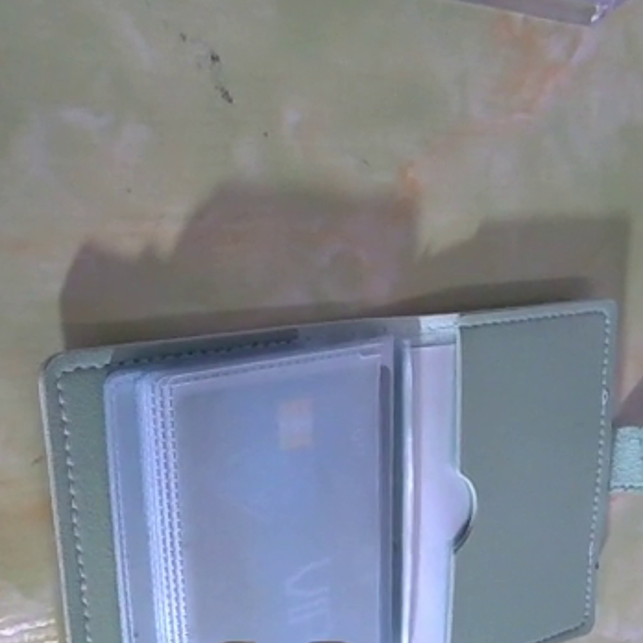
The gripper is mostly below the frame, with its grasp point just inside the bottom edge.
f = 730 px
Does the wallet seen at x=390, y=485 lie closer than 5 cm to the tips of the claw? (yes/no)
no
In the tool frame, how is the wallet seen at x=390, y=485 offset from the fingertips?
right 2.6 cm, down 3.0 cm, forward 7.6 cm
